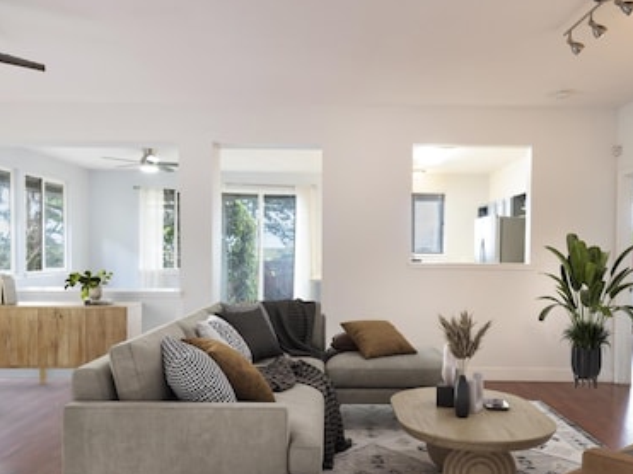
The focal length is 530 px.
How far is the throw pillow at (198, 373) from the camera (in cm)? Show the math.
Edge pixels: (167, 336), (214, 403)
True size ≈ 36.0 cm
Apparent size = √((214 - 167)² + (403 - 336)²) = 82 px
Depth = focal length · true size / apparent size = 530 · 36.0 / 82 = 232.7 cm
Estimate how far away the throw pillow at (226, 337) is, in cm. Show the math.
Edge pixels: (196, 325), (251, 354)
True size ≈ 40.5 cm
Apparent size = √((251 - 196)² + (354 - 325)²) = 62 px
Depth = focal length · true size / apparent size = 530 · 40.5 / 62 = 346.2 cm
